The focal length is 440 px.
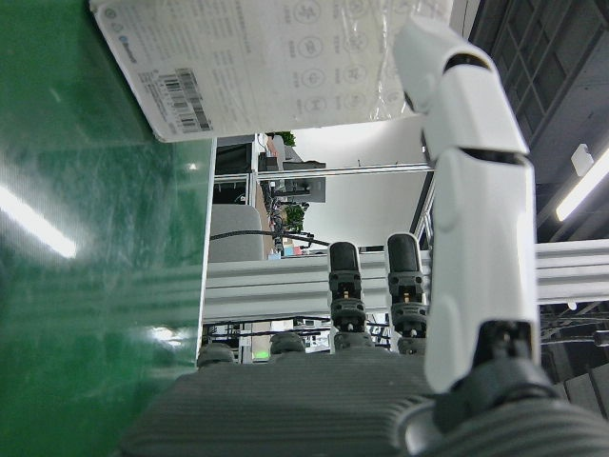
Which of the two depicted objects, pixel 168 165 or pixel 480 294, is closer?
pixel 480 294

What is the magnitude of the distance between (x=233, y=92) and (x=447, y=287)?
16.0 centimetres

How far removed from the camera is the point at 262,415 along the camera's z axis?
3.53 inches

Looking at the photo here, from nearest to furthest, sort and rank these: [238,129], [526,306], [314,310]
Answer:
1. [526,306]
2. [238,129]
3. [314,310]

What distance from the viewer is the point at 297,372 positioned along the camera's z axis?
107mm

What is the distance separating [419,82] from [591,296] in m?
0.476

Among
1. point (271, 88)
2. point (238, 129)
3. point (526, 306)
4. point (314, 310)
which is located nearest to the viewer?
point (526, 306)

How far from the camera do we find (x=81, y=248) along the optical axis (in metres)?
0.145

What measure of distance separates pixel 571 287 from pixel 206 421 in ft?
1.612

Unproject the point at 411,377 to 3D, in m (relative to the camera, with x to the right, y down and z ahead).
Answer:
(0.025, 0.034, 0.103)

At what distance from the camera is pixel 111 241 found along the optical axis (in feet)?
0.564

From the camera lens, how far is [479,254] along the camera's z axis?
8.2 centimetres

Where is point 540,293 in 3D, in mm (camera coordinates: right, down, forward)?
(252, 66, 471)

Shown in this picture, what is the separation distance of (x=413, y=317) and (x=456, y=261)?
0.447ft

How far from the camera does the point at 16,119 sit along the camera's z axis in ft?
0.370

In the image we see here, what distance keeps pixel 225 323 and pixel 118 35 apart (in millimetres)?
356

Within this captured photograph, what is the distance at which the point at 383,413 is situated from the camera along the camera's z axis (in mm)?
88

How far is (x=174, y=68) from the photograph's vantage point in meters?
0.194

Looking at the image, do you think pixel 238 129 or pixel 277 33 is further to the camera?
pixel 238 129

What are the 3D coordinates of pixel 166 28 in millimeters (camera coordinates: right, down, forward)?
(-56, -82, 177)

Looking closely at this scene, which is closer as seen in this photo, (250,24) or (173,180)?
(250,24)

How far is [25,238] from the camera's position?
0.377 feet

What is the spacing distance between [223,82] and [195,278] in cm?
15.3
